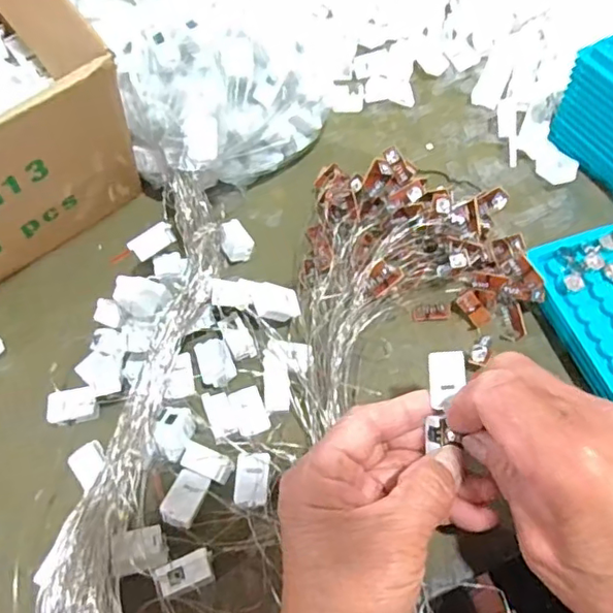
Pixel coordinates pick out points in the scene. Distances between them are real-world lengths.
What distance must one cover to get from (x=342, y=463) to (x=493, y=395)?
0.234 feet

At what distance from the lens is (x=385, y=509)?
243 millimetres

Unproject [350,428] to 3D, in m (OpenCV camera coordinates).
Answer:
(0.020, 0.056, 0.270)

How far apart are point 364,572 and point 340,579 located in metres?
0.01

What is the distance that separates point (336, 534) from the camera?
0.784 feet

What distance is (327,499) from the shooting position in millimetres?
249

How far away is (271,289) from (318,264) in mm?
41

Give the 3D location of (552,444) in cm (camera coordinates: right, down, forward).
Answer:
(8.7, 4.9, 20.8)

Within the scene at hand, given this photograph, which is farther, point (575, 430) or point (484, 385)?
point (484, 385)

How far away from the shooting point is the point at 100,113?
327mm

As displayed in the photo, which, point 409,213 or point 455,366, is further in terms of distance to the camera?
point 409,213

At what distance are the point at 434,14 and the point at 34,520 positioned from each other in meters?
0.48

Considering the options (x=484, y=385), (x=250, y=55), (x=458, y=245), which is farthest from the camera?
(x=250, y=55)

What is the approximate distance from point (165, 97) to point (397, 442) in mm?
256

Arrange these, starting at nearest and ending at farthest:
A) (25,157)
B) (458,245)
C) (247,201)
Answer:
(25,157)
(458,245)
(247,201)

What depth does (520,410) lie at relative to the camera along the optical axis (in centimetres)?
22.4

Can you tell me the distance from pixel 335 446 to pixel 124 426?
0.11 meters

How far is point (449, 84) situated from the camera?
18.70 inches

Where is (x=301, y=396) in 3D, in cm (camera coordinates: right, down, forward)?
(-0.3, 5.0, 32.9)

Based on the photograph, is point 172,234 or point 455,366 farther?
point 172,234

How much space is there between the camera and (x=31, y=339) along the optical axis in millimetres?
378

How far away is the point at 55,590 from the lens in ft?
0.88

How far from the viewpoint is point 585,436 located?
0.21 m
